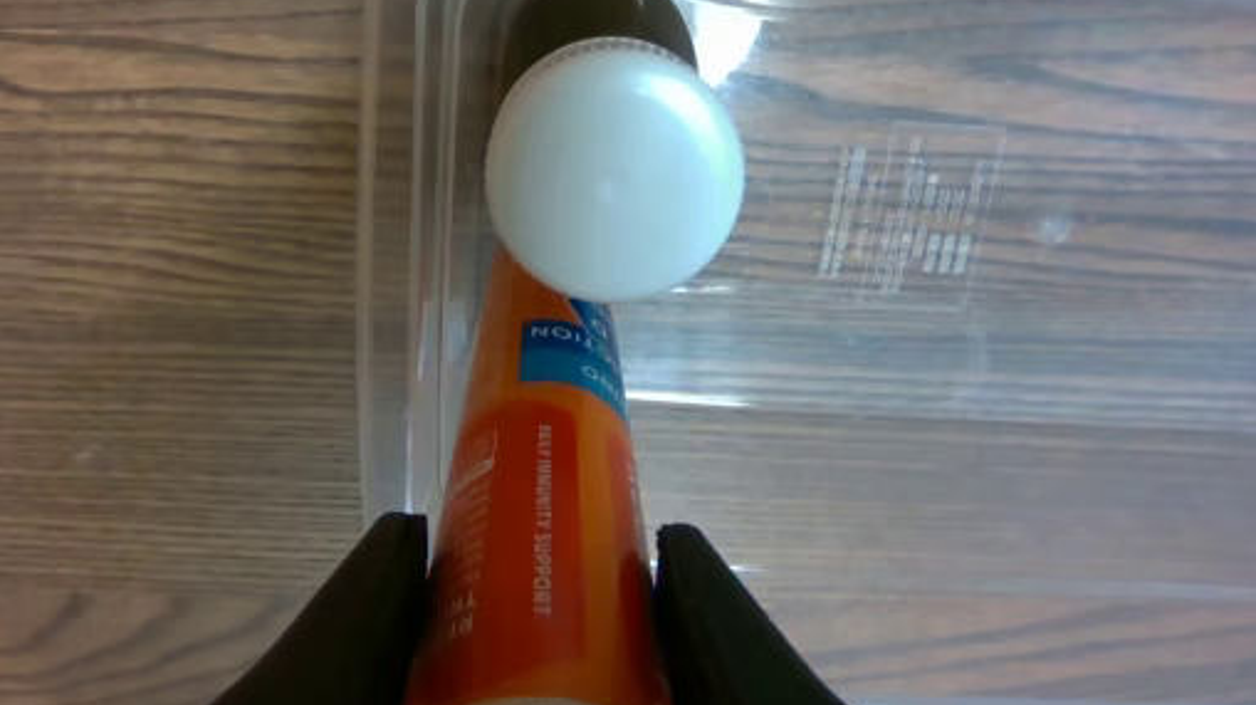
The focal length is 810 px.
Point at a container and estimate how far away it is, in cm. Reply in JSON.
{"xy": [972, 382], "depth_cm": 22.4}
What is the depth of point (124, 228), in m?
0.208
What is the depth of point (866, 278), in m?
0.215
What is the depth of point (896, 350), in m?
0.221
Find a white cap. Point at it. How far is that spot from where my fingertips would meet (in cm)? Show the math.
Where the fingertips would meet: at (526, 558), depth: about 9.5 cm
White cap: at (616, 159), depth: about 8.7 cm
Ahead = object depth - fingertip depth = 8.7 - 9.5 = -0.8 cm
Right of the fingertips: about 1.0 cm
Down from the fingertips: about -4.6 cm
Straight-line distance = sqrt(ahead^2 + right^2 + down^2) = sqrt((-0.8)^2 + 1.0^2 + (-4.6)^2) = 4.8 cm
